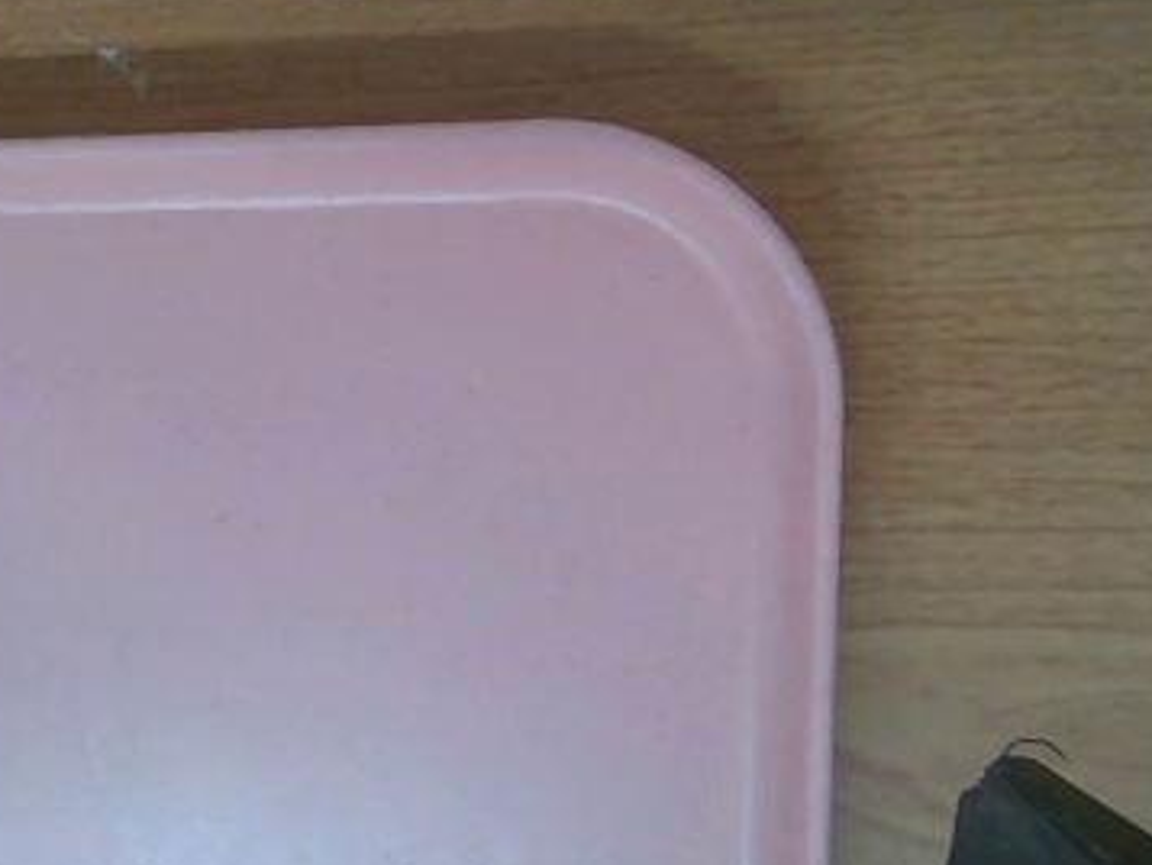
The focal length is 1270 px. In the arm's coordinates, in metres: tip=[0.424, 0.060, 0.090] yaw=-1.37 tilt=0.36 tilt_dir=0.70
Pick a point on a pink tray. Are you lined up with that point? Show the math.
Pink tray: at (304, 530)
Where the gripper would land: (535, 545)
Error right in the picture ~ -0.033 m
Error up in the picture ~ 0.001 m
Picture right, in the arm's axes = (cos(yaw), sin(yaw)) = (cos(-1.37), sin(-1.37)) = (0.199, -0.980)
Picture up, in the arm's axes = (-sin(yaw), cos(yaw)) = (0.980, 0.199)
Move = error right * picture right + error up * picture up = -0.033 * (0.199, -0.980) + 0.001 * (0.980, 0.199) = (-0.006, 0.033) m
Target = tip + move = (0.424, 0.060) + (-0.006, 0.033) = (0.418, 0.093) m
Length of the move = sqrt((-0.006)**2 + 0.033**2) = 0.034 m
Lined up (within 0.02 m)? 0.034 >= 0.02, so no
